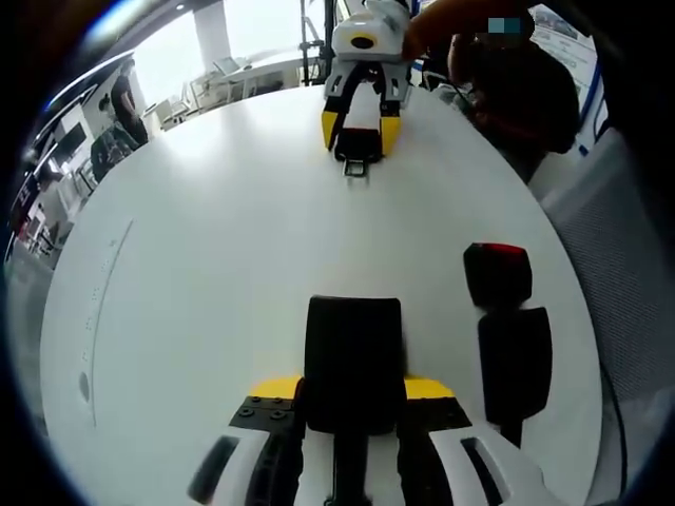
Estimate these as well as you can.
Taking depth into account, what's the distance between the spot at pixel (239,294) and the spot at pixel (315,441)? Reply in plain English.
Answer:
The distance from the spot at pixel (239,294) to the spot at pixel (315,441) is 11.4 cm.
is the spot at pixel (430,299) closer than 30 cm to the camera
Answer yes or no.
Answer:
yes
Please estimate how far the spot at pixel (320,305) lies from the spot at pixel (457,337). Reply in plain English.
Answer:
The actual distance between the spot at pixel (320,305) and the spot at pixel (457,337) is close to 9.5 cm.
